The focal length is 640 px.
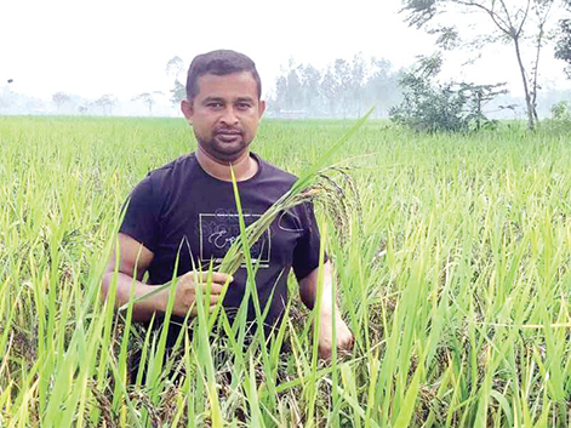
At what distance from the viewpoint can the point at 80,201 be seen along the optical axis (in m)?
2.02

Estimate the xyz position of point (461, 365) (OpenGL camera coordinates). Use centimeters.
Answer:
(29, -25, -107)

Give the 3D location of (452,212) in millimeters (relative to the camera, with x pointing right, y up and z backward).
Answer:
(551, 4, -2124)

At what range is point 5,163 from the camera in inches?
137

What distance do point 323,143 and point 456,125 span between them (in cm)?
516

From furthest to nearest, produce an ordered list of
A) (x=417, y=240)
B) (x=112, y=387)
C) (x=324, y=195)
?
(x=417, y=240)
(x=112, y=387)
(x=324, y=195)

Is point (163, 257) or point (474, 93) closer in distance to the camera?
point (163, 257)

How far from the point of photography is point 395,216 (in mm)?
2283

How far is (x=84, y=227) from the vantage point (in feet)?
5.85

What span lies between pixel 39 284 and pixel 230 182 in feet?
1.54

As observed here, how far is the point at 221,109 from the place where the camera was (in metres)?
1.32

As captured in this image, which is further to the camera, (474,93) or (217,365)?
(474,93)

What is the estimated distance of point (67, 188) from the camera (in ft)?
7.44

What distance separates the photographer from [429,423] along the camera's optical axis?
955mm

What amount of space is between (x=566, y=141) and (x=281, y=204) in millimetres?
6853

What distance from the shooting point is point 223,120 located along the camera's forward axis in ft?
4.25

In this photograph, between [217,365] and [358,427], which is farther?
[217,365]

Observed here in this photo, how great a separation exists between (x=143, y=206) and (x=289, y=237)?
323 millimetres

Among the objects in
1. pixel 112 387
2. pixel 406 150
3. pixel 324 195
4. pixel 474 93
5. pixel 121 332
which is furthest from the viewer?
pixel 474 93

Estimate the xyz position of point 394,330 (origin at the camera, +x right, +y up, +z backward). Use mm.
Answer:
(141, -151, -831)

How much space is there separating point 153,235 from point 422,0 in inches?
508

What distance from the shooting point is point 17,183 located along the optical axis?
2929 mm

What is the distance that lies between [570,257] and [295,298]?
706 mm
